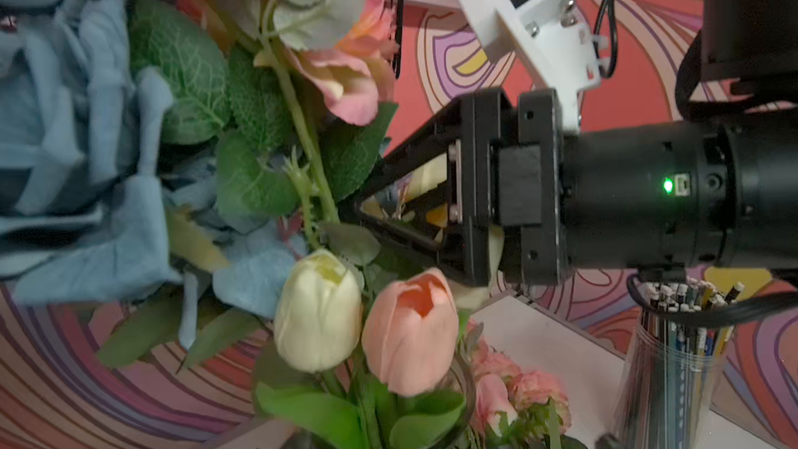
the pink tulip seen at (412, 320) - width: 3.5 cm
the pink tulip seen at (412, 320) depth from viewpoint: 13.4 cm
